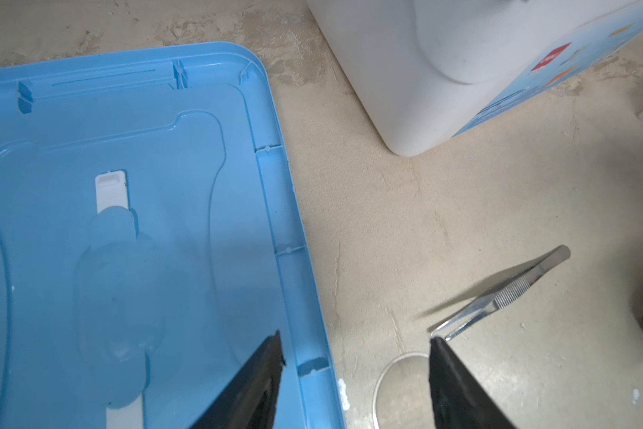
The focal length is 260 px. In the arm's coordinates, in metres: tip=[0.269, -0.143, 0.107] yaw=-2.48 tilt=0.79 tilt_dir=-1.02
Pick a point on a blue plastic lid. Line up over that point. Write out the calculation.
Blue plastic lid: pixel (147, 290)
Going straight down, the gripper lands at: (337, 327)
Offset right in the picture: about -0.124 m
Offset up in the picture: about 0.023 m
Picture right, in the arm's axes = (cos(yaw), sin(yaw)) = (cos(-2.48), sin(-2.48)) = (-0.789, -0.614)
Picture up, in the arm's axes = (-sin(yaw), cos(yaw)) = (0.614, -0.789)
Move = offset right * picture right + offset up * picture up = -0.124 * (-0.789, -0.614) + 0.023 * (0.614, -0.789) = (0.112, 0.058) m
Goal = tip + move = (0.269, -0.143) + (0.112, 0.058) = (0.381, -0.085) m
Distance to move = sqrt(0.112^2 + 0.058^2) = 0.126 m
Lined up already (within 0.02 m)? 0.126 >= 0.02, so no
